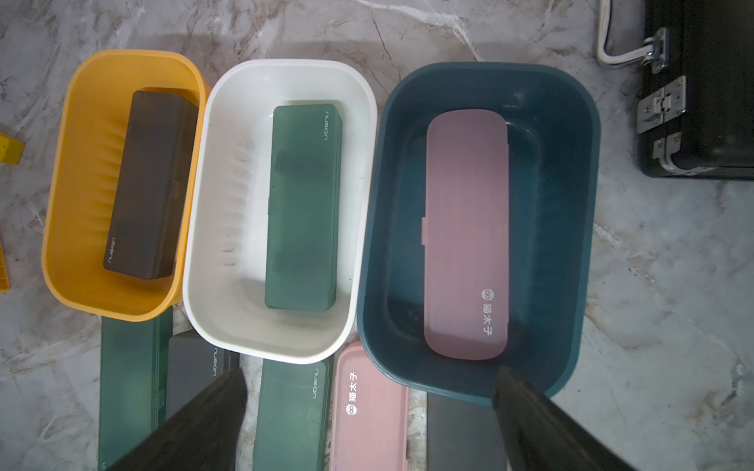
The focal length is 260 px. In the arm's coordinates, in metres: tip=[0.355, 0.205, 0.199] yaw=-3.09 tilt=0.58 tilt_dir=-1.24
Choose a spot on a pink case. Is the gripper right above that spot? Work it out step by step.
Pink case: pixel (464, 223)
Spot straight below the gripper: (403, 304)
Gap right in the image ≈ 0.058 m
Gap up in the image ≈ 0.074 m
Image right, in the arm's axes = (cos(yaw), sin(yaw)) = (cos(-3.09), sin(-3.09)) = (-0.999, -0.052)
Image up, in the arm's axes = (-sin(yaw), cos(yaw)) = (0.052, -0.999)
Move = gap right × image right + gap up × image up = 0.058 × (-0.999, -0.052) + 0.074 × (0.052, -0.999) = (-0.054, -0.077) m
Goal = tip + move = (0.355, 0.205) + (-0.054, -0.077) = (0.301, 0.128) m
Distance to move = √((-0.054)² + (-0.077)²) = 0.094 m
Lined up (within 0.02 m)? 0.094 ≥ 0.02, so no
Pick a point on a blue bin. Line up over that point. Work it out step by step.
Blue bin: pixel (546, 105)
Spot straight below the gripper: (403, 304)
Gap right in the image ≈ 0.123 m
Gap up in the image ≈ 0.164 m
Image right, in the arm's axes = (cos(yaw), sin(yaw)) = (cos(-3.09), sin(-3.09)) = (-0.999, -0.052)
Image up, in the arm's axes = (-sin(yaw), cos(yaw)) = (0.052, -0.999)
Move = gap right × image right + gap up × image up = 0.123 × (-0.999, -0.052) + 0.164 × (0.052, -0.999) = (-0.114, -0.170) m
Goal = tip + move = (0.355, 0.205) + (-0.114, -0.170) = (0.241, 0.035) m
Distance to move = √((-0.114)² + (-0.170)²) = 0.205 m
Lined up already (within 0.02 m)? 0.205 ≥ 0.02, so no
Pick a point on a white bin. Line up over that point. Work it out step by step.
White bin: pixel (231, 318)
Spot straight below the gripper: (403, 304)
Gap right in the image ≈ -0.166 m
Gap up in the image ≈ -0.013 m
Image right, in the arm's axes = (cos(yaw), sin(yaw)) = (cos(-3.09), sin(-3.09)) = (-0.999, -0.052)
Image up, in the arm's axes = (-sin(yaw), cos(yaw)) = (0.052, -0.999)
Move = gap right × image right + gap up × image up = -0.166 × (-0.999, -0.052) + (-0.013) × (0.052, -0.999) = (0.165, 0.022) m
Goal = tip + move = (0.355, 0.205) + (0.165, 0.022) = (0.520, 0.227) m
Distance to move = √(0.165² + 0.022²) = 0.166 m
Lined up already (within 0.02 m)? 0.166 ≥ 0.02, so no
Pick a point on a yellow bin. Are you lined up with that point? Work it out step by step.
Yellow bin: pixel (100, 291)
Spot straight below the gripper: (403, 304)
Gap right in the image ≈ -0.316 m
Gap up in the image ≈ 0.006 m
Image right, in the arm's axes = (cos(yaw), sin(yaw)) = (cos(-3.09), sin(-3.09)) = (-0.999, -0.052)
Image up, in the arm's axes = (-sin(yaw), cos(yaw)) = (0.052, -0.999)
Move = gap right × image right + gap up × image up = -0.316 × (-0.999, -0.052) + 0.006 × (0.052, -0.999) = (0.316, 0.010) m
Goal = tip + move = (0.355, 0.205) + (0.316, 0.010) = (0.671, 0.215) m
Distance to move = √(0.316² + 0.010²) = 0.316 m
Lined up (within 0.02 m)? 0.316 ≥ 0.02, so no
